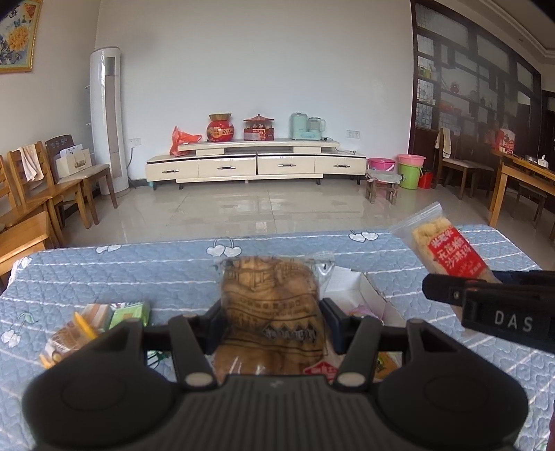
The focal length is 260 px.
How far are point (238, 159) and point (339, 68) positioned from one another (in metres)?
1.528

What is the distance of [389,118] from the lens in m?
2.599

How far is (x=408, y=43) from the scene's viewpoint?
213.9 cm

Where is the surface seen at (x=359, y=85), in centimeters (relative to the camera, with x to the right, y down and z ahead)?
(93.6, -176.6, 240.6)

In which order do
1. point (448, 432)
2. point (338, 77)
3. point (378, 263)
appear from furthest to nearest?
1. point (338, 77)
2. point (378, 263)
3. point (448, 432)

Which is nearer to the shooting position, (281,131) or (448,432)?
(448,432)

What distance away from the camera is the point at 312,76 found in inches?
92.23

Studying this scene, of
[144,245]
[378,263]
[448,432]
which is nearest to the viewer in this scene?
[448,432]

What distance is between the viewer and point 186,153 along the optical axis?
2509mm

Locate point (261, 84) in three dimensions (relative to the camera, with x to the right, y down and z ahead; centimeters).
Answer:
(-15.7, -164.8, 234.2)

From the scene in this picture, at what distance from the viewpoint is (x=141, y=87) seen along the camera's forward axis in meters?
2.176

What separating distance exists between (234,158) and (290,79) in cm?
105.4

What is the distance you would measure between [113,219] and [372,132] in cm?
283.7

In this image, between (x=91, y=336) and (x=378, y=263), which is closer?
(x=91, y=336)

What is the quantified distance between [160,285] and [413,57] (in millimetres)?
3517

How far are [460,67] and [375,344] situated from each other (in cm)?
419.3

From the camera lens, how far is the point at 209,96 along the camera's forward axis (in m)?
2.343

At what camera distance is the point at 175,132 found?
8.025 feet

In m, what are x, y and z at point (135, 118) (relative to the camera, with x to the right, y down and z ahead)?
(-1.570, -1.389, 2.334)

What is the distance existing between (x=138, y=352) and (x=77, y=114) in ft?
9.938

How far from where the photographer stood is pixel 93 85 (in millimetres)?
1815

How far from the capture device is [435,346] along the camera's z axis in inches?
2.96

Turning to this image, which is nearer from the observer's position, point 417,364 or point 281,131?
point 417,364
